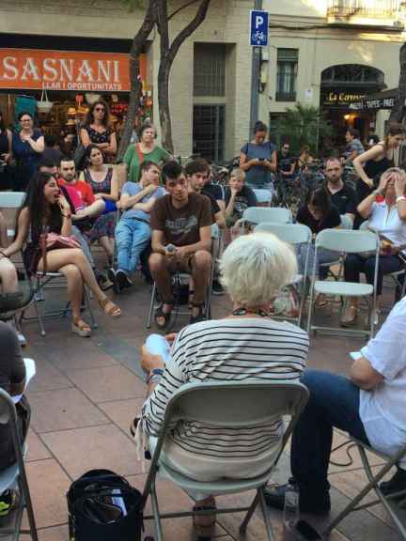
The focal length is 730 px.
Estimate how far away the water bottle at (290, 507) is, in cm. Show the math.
Edge pixels: (287, 481), (292, 529)
Physical size ~ 20.3 cm
Size in the image = sqrt((292 - 287)**2 + (529 - 481)**2) = 48 px
Distance from the camera = focal length * physical size / size in the image = 730 * 20.3 / 48 = 308.7 cm
